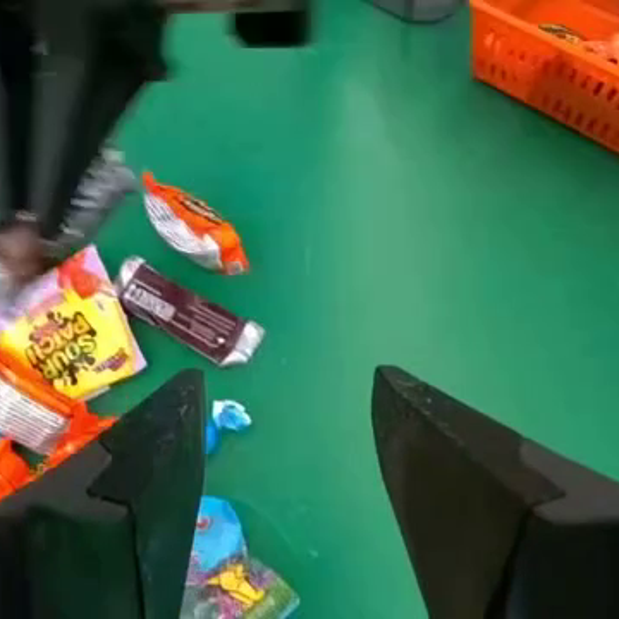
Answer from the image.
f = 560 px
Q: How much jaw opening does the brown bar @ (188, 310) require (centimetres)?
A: Looks like 2.5 cm.
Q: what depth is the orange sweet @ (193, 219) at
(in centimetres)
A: Estimated at 30.8 cm.
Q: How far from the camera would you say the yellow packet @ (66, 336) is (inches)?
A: Depth: 11.7 in.
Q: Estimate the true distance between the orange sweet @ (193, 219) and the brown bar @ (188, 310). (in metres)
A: Estimated: 0.051 m.
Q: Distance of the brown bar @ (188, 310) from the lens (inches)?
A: 11.7 in, roughly.
